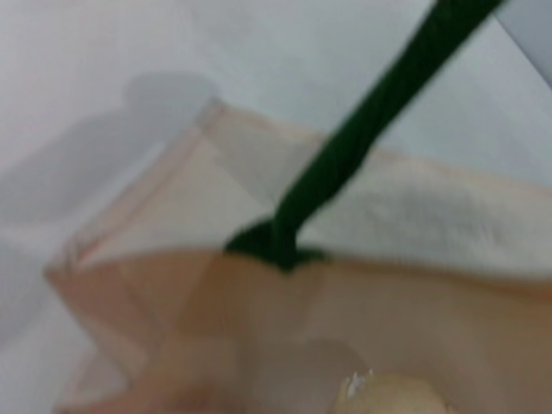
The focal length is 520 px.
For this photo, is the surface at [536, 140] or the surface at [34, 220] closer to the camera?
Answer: The surface at [34, 220]
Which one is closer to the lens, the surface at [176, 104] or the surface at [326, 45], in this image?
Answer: The surface at [176, 104]
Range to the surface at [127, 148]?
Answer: About 40.5 centimetres
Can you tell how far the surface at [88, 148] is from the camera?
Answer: About 39.9 centimetres
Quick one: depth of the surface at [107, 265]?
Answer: About 34.8 centimetres
